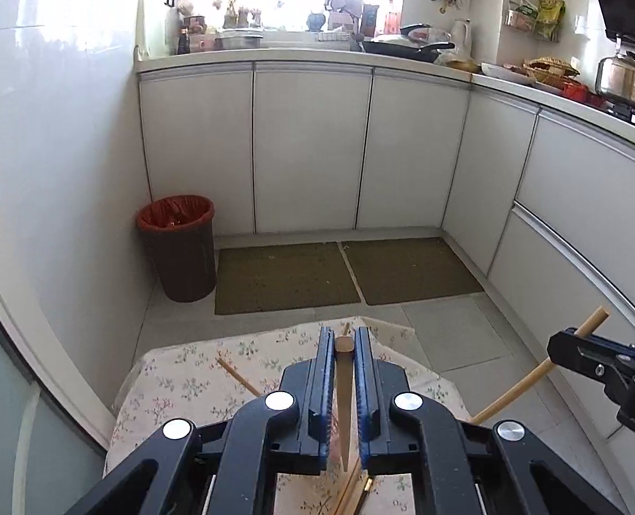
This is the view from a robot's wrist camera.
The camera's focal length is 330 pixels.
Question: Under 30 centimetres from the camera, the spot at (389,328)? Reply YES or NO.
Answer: NO.

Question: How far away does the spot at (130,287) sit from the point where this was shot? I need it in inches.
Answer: Around 35.9 inches.

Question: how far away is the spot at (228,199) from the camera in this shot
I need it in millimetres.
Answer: Around 1197 millimetres.

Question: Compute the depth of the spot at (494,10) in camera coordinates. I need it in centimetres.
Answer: Around 109.3 centimetres.

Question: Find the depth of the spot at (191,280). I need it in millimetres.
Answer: Around 1045 millimetres.

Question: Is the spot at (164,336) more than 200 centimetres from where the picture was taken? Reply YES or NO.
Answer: NO.

